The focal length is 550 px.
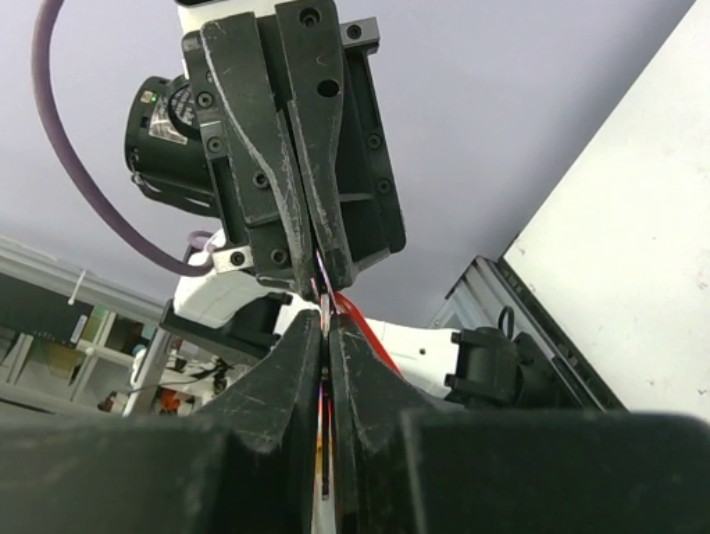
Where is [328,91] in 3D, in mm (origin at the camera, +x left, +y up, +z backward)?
(9, 62, -190)

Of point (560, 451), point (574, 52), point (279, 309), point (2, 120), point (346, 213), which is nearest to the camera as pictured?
point (560, 451)

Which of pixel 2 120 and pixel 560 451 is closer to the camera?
pixel 560 451

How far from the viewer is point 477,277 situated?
872 millimetres

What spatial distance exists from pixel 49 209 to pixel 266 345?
15.76 inches

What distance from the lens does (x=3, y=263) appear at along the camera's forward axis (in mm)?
741

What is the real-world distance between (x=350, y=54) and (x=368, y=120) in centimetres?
2.8

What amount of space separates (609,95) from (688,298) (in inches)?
14.01

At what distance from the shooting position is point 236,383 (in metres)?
0.094

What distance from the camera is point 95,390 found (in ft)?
9.648

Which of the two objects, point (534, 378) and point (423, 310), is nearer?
point (534, 378)

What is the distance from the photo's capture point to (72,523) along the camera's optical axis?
0.030 meters

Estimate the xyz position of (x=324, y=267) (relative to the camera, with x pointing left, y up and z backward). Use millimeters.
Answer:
(8, 0, -150)

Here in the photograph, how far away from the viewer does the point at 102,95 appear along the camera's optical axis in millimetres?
671

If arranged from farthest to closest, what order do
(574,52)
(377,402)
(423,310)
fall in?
(423,310)
(574,52)
(377,402)

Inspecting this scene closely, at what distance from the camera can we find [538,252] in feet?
2.540

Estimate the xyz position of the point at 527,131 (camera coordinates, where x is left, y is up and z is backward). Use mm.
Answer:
(-246, 194, -785)

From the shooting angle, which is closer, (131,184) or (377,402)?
(377,402)

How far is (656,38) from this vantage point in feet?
2.438

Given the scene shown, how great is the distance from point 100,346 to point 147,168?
272.0 cm

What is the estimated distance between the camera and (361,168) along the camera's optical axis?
0.208m

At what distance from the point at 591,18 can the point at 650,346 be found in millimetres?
437

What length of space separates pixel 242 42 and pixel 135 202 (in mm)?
614
